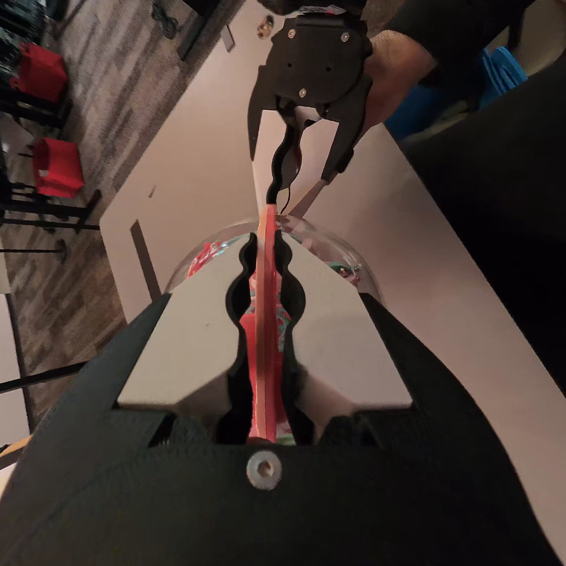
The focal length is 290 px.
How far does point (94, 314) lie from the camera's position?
2.449 meters

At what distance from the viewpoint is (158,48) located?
1.706m

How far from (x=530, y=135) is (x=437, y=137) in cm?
11.5

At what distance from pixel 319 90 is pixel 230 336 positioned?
0.201 metres

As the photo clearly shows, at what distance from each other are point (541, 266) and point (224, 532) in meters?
0.468

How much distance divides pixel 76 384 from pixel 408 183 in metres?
0.388

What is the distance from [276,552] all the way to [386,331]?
0.056 meters

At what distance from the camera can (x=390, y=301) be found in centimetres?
38.9

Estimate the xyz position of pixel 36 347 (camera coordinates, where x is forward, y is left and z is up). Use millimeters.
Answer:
(3398, 2983, -751)

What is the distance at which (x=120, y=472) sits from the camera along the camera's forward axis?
0.049 metres

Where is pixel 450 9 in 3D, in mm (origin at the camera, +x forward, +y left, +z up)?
(214, -124, 205)

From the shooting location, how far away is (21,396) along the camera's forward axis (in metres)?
3.537

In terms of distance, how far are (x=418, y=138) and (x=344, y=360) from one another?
975mm

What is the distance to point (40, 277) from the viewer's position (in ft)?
10.531

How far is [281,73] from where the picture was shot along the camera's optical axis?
21.0 centimetres

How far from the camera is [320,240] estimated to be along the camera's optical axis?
0.610ft

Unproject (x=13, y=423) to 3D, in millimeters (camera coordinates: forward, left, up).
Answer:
(3378, 3194, -1643)

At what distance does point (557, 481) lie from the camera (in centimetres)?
31.7
